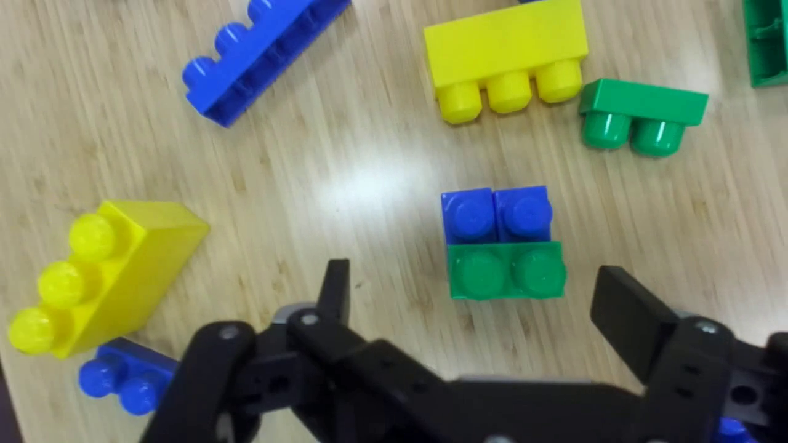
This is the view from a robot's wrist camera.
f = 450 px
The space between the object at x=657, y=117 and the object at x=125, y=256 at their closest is 26.2 centimetres.
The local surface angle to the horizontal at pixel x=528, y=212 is 12°.
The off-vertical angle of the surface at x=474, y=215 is 79°.
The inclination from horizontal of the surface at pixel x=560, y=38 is 3°.
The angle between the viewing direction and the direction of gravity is 7°.
